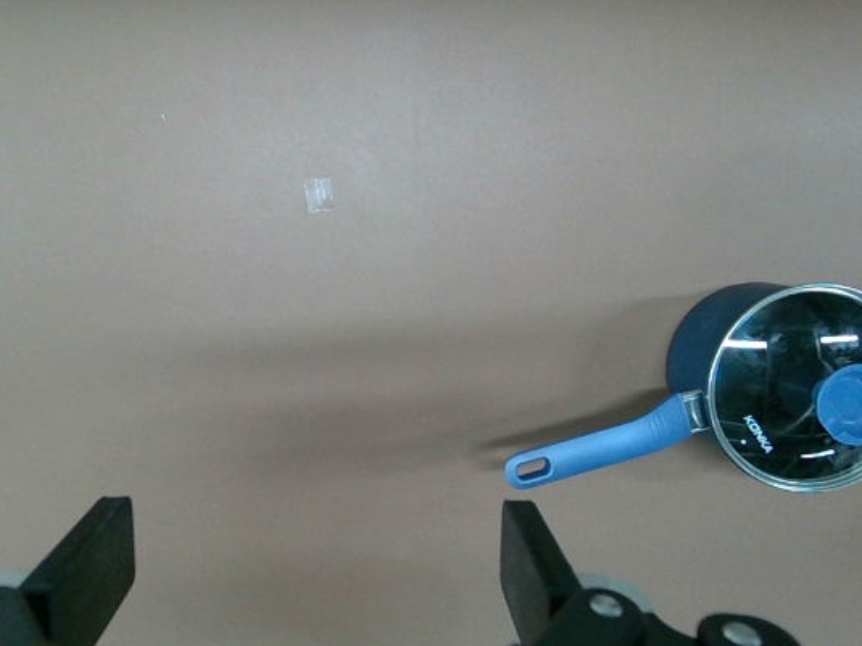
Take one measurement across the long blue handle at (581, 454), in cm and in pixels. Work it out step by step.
True size ≈ 15.8 cm
Opposite edges: (510, 482), (687, 414)
Apparent size = sqrt((687 - 510)^2 + (482 - 414)^2) = 190 px
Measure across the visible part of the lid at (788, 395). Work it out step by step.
True size ≈ 16.5 cm
Opposite edges: (788, 289), (788, 488)
Apparent size = 488 - 289 = 199 px
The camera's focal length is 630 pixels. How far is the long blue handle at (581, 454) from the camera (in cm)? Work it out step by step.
Depth = focal length * true size / apparent size = 630 * 15.8 / 190 = 52.4 cm
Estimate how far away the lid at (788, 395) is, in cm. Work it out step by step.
Depth = focal length * true size / apparent size = 630 * 16.5 / 199 = 52.2 cm
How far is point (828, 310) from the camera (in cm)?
49.5
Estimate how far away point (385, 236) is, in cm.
57.4
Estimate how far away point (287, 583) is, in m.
0.60
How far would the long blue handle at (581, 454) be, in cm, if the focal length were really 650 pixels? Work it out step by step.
Depth = focal length * true size / apparent size = 650 * 15.8 / 190 = 54.1 cm
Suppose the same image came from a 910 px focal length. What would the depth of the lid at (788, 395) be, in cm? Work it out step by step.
Depth = focal length * true size / apparent size = 910 * 16.5 / 199 = 75.5 cm
